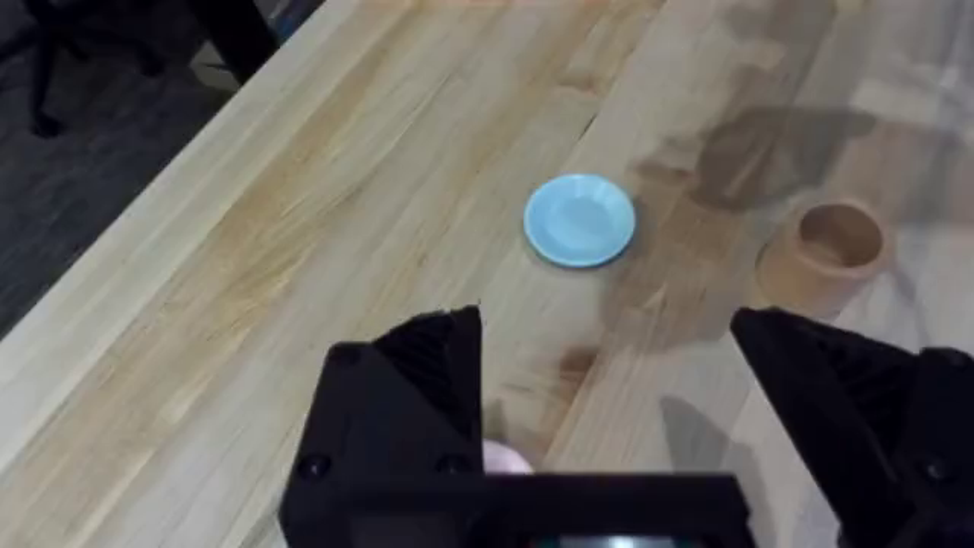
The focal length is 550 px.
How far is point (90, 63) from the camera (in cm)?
196.3
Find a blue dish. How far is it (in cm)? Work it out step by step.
Pixel: (580, 218)
Edges: (524, 221), (635, 221)
Apparent span = 635 − 524 = 111 px
Physical span ≈ 7.9 cm
Depth = focal length × physical span ÷ apparent span = 550 × 7.9 ÷ 111 = 39.1 cm
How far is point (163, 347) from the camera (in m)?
0.411
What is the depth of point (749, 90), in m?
0.450
